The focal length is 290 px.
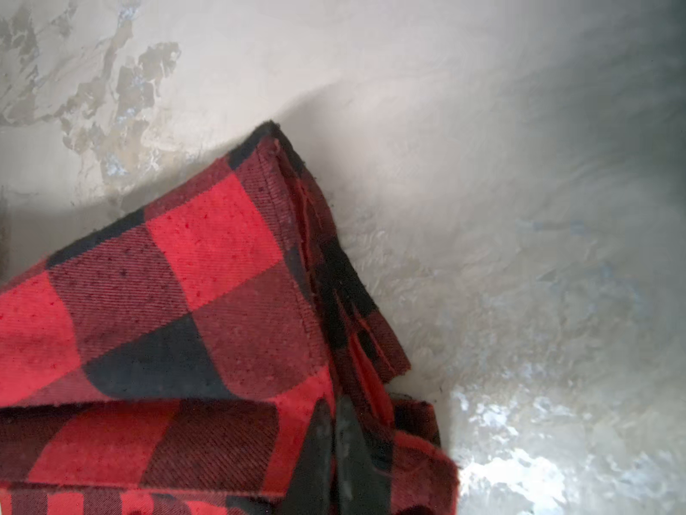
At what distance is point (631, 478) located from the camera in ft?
0.359

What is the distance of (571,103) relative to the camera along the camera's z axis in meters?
0.116

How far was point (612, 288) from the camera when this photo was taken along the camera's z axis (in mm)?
112

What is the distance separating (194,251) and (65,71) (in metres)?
0.234

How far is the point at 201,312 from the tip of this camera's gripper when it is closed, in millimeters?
66

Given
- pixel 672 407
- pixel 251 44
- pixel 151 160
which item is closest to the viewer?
pixel 672 407

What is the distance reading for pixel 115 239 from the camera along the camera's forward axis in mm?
118

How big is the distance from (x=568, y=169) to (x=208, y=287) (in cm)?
15.0

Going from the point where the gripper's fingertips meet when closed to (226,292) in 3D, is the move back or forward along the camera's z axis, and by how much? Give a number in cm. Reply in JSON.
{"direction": "forward", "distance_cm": 2.1}

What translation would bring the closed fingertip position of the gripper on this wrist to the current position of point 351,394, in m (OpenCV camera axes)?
(0.008, 0.002, 0.023)

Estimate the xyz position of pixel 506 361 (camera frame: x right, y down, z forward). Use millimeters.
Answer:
(67, 40, 122)

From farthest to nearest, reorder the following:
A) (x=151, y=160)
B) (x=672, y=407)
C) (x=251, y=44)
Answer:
(x=151, y=160) > (x=251, y=44) > (x=672, y=407)

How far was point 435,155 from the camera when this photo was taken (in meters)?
0.131

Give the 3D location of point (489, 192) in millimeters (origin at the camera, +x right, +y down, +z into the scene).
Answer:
(62, -26, 125)

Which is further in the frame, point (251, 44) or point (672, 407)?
point (251, 44)

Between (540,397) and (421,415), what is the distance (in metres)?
0.047

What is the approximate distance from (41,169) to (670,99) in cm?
38.3

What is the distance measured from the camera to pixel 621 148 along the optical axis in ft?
0.364

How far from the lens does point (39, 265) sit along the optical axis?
126 mm

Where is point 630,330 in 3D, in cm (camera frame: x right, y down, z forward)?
(10.5, 2.5, 11.0)

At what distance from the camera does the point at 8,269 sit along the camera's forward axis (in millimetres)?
239

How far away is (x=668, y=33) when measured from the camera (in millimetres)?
107

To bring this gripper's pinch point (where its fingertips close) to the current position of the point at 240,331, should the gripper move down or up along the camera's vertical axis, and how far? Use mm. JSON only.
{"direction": "up", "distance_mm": 21}

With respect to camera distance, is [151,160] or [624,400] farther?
[151,160]

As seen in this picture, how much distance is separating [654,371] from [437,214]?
0.092 metres

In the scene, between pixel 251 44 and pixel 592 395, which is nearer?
pixel 592 395

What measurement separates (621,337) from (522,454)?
5.6cm
